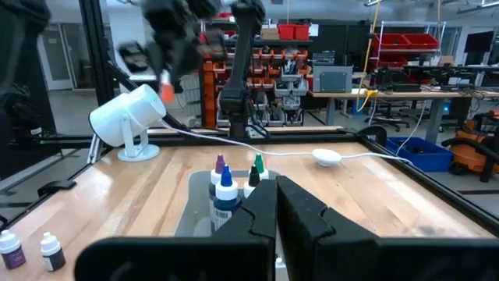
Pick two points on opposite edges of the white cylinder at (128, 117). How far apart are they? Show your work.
Physical size ≈ 10.3 cm
Edges: (116, 96), (138, 134)
Size in the image = sqrt((138 - 116)^2 + (134 - 96)^2) = 44 px
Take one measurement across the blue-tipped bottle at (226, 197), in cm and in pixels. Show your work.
Physical size ≈ 2.9 cm
Edges: (215, 198), (239, 197)
Size in the image = sqrt((239 - 215)^2 + (198 - 197)^2) = 24 px
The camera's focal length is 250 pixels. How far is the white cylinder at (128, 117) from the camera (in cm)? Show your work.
Distance = focal length * physical size / size in the image = 250 * 10.3 / 44 = 58.5 cm
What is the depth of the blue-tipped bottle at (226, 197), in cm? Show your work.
Distance = focal length * physical size / size in the image = 250 * 2.9 / 24 = 30.2 cm
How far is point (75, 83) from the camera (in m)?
4.353
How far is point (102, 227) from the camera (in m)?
0.385
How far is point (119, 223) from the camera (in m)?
0.394
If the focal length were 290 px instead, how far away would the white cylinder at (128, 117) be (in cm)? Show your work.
Distance = focal length * physical size / size in the image = 290 * 10.3 / 44 = 67.9 cm
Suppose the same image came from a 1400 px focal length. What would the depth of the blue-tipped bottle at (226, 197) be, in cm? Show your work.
Distance = focal length * physical size / size in the image = 1400 * 2.9 / 24 = 169.2 cm
